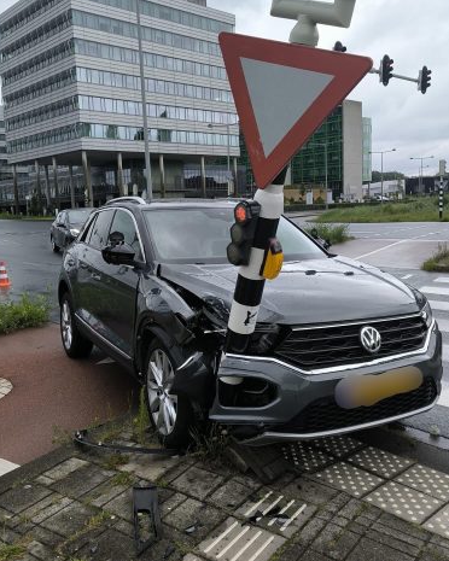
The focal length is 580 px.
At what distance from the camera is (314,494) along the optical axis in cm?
326

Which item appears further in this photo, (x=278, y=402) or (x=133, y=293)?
(x=133, y=293)

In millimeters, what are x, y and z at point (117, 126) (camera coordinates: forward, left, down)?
(63532, 11945, -17278)

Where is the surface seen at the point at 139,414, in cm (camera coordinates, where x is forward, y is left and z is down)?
(424, 63, 98)

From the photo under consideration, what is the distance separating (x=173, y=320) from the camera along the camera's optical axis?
3710mm

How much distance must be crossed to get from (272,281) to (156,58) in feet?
219

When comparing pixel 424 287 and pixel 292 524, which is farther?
pixel 424 287

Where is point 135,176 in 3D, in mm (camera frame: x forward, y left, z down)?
(74339, 11573, -13542)

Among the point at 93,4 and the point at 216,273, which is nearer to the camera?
the point at 216,273

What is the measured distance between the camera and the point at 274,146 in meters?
2.73

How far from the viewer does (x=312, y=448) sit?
3852 millimetres

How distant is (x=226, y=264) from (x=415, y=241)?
1484 cm

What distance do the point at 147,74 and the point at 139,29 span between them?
41.7 meters

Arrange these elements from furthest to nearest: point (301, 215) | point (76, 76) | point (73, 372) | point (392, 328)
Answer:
point (76, 76) > point (301, 215) > point (73, 372) > point (392, 328)

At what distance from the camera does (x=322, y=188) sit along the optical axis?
262 ft

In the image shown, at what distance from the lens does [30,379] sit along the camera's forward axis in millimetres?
5657

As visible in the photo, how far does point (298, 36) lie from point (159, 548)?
2510 millimetres

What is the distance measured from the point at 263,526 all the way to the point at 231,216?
2795 millimetres

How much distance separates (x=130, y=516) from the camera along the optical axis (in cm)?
305

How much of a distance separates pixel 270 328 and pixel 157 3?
6991cm

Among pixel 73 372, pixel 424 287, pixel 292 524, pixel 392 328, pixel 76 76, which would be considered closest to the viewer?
pixel 292 524

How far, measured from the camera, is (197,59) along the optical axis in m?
70.2

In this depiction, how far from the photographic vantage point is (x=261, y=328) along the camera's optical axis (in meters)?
3.31
